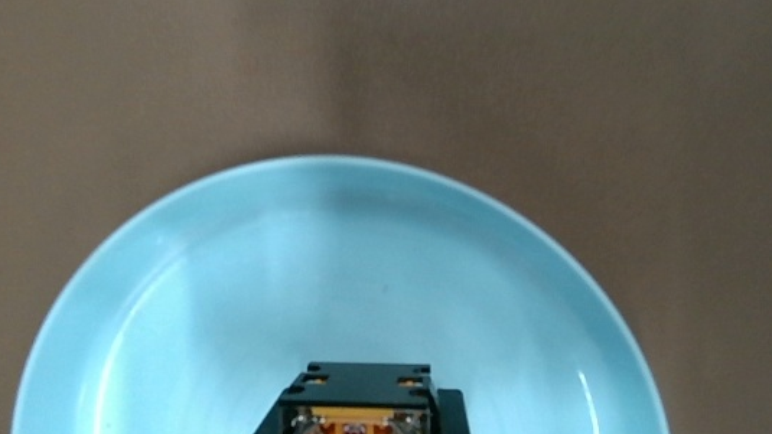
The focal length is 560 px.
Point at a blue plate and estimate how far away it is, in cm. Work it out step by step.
Position in the image: (273, 266)
Opposite edges: (40, 332), (632, 338)
Size in pixels = sqrt((632 - 40)**2 + (338 - 332)**2) = 592 px
Real size ~ 17.1 cm
Depth = focal length * real size / size in pixels = 560 * 17.1 / 592 = 16.2 cm
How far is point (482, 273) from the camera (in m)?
0.164
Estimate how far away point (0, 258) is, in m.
0.184
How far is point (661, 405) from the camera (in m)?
0.153
